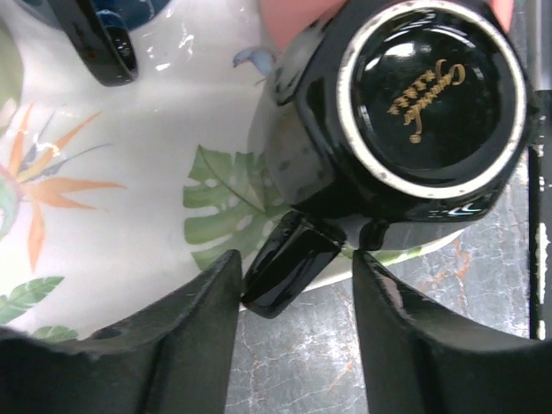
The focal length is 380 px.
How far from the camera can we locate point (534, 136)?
21.2cm

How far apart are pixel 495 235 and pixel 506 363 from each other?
194 mm

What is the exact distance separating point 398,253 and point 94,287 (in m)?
0.152

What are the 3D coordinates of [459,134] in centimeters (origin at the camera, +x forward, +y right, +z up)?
(8.8, 4.3, 1.7)

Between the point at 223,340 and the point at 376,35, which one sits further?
the point at 223,340

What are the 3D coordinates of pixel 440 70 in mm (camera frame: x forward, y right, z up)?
(88, 39, 32)

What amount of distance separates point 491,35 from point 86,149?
0.577 feet

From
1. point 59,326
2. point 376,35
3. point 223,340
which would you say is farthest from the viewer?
point 59,326

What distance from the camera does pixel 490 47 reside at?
8.8cm

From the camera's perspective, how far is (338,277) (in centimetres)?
18.3

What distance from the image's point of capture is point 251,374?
7.77 inches

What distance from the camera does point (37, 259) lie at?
0.188 metres

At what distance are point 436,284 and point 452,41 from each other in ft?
0.494

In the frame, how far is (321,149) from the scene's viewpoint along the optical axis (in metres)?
0.089

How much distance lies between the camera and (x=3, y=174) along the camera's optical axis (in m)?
0.188

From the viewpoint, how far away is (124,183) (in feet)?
0.626

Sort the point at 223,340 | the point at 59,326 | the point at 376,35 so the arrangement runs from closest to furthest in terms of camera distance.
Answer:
the point at 376,35 → the point at 223,340 → the point at 59,326

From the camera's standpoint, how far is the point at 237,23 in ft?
0.643

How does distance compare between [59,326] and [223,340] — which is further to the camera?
[59,326]

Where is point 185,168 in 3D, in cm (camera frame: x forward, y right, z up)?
(19.3, -4.4, 1.9)

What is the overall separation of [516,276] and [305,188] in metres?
0.172

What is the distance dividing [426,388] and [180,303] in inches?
2.32

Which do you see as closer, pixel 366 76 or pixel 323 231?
pixel 366 76
